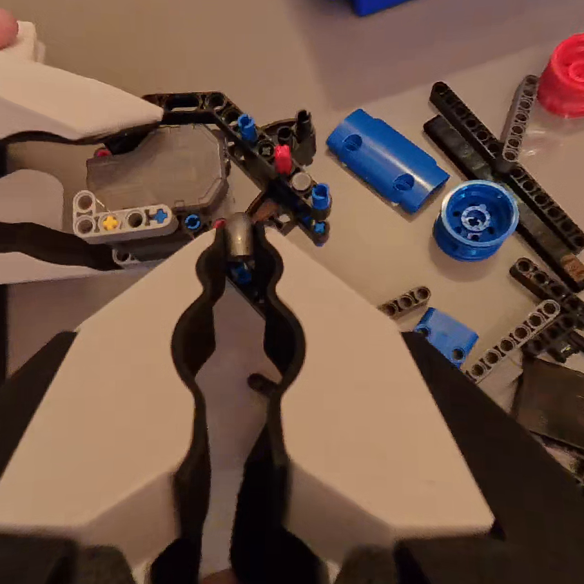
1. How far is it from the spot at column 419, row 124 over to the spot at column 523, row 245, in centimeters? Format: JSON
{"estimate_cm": 7.8}
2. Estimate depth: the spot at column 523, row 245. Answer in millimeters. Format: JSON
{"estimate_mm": 244}
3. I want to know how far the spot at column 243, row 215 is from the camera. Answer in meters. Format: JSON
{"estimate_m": 0.141}
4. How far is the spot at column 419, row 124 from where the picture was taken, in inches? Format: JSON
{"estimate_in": 10.4}
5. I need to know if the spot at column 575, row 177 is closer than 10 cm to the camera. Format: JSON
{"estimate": false}
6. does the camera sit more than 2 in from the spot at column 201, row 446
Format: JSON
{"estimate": true}
